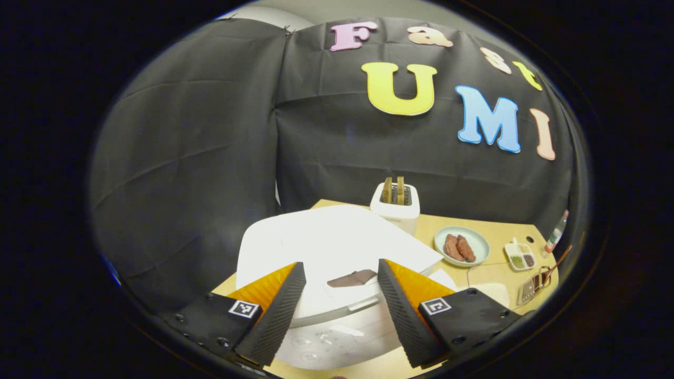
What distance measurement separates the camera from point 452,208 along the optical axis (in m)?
0.635

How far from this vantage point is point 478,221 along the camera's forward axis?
559 millimetres

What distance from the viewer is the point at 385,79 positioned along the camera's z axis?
0.562m

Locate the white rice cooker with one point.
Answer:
[337, 242]

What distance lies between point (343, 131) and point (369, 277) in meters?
0.724

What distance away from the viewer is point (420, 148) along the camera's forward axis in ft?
2.037

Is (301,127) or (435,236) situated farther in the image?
(301,127)

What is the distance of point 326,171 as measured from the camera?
845 millimetres

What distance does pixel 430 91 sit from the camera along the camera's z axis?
50.0 centimetres

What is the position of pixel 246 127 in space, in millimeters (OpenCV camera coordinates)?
(-481, -385, 736)

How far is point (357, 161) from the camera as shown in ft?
2.502

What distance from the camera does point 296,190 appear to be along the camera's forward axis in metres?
0.971

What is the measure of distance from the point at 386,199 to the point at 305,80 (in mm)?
832

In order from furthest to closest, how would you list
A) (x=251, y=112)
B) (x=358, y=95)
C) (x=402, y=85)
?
(x=251, y=112), (x=358, y=95), (x=402, y=85)

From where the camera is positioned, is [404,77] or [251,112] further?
[251,112]

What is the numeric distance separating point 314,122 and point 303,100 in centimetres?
17.5

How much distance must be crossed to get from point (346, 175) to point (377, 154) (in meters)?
0.192

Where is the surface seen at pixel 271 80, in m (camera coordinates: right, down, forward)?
(-0.402, -0.772, 0.757)
